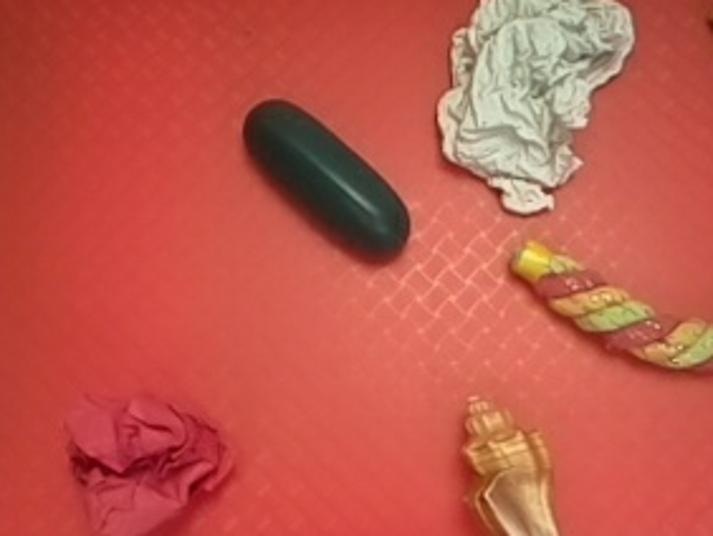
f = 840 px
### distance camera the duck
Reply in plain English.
This photo doesn't show any duck.

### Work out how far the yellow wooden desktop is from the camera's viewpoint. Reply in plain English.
I can't spot any yellow wooden desktop.

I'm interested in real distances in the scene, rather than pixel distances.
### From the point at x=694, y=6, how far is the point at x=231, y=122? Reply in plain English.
~17.8 centimetres

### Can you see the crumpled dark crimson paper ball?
Yes

